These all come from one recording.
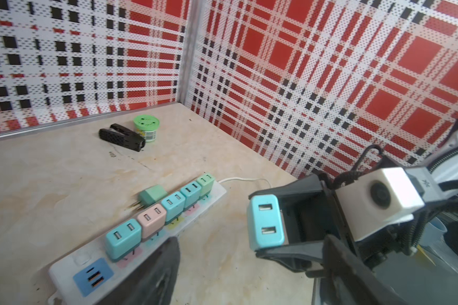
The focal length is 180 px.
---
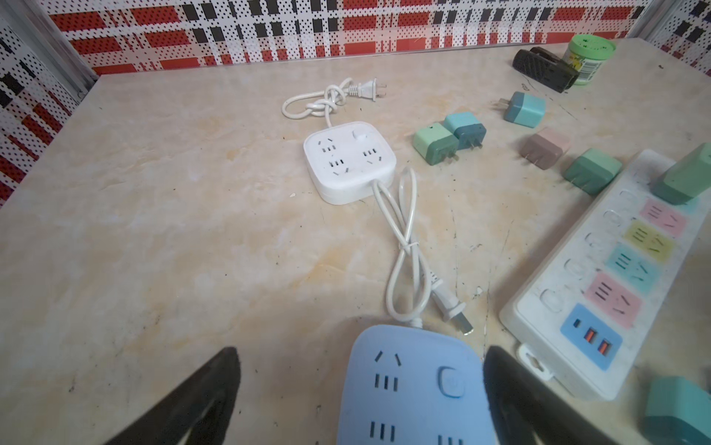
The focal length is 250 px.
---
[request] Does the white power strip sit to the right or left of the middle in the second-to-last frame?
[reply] Left
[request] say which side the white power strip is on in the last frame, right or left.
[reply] Right
